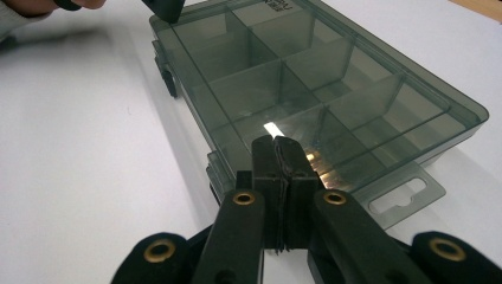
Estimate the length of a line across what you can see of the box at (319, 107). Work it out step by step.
Physical size ≈ 19.8 cm
Edges: (167, 82), (472, 134)
Size in pixels = sqrt((472 - 167)^2 + (134 - 82)^2) = 309 px
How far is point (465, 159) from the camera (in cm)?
17.0
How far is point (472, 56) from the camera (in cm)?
23.5
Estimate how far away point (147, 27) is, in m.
0.286
